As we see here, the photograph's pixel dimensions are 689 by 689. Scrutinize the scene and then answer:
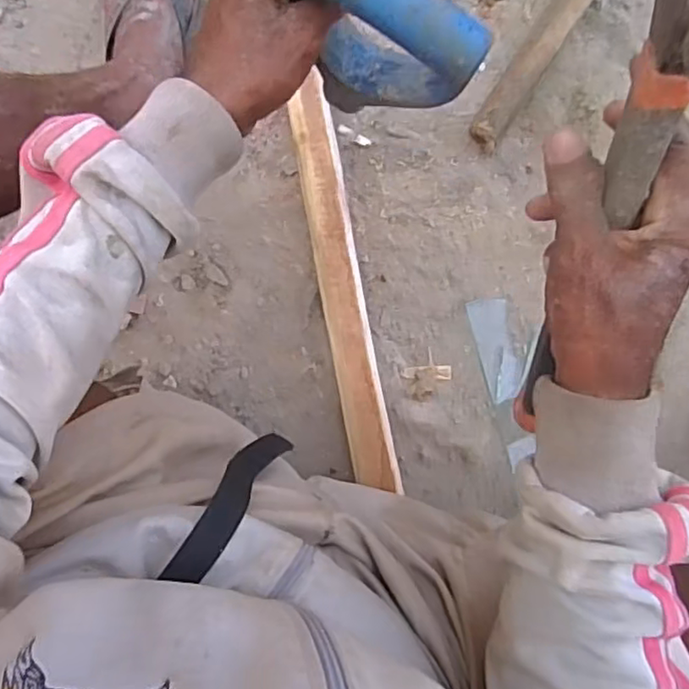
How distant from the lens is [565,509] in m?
0.313

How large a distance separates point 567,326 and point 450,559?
0.831ft

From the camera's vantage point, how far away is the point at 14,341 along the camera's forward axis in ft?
0.899

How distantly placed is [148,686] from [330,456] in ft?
1.552

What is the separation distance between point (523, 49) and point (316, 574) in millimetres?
599

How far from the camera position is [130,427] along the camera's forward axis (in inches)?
17.16

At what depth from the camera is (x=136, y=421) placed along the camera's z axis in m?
0.443

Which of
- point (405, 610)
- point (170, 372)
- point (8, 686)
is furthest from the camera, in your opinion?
point (170, 372)

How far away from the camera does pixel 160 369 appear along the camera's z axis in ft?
2.222

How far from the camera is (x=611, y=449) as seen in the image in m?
0.306

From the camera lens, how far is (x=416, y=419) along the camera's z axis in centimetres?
69.7

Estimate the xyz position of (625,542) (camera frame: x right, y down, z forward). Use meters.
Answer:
(0.132, 0.093, 0.303)

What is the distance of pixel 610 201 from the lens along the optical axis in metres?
0.298

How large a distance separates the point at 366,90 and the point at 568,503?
0.290m

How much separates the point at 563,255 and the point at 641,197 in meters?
0.042

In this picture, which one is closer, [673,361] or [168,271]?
[168,271]

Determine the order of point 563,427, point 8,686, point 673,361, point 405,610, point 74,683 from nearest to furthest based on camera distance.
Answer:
point 8,686
point 74,683
point 563,427
point 405,610
point 673,361

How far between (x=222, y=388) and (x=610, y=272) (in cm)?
47.6

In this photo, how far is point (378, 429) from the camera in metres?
0.652

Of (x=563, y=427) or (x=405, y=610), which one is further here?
(x=405, y=610)

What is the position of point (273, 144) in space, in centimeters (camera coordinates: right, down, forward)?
(-8.2, -22.8, 69.4)

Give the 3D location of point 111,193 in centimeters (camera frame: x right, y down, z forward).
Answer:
(-11.3, -7.3, 29.2)
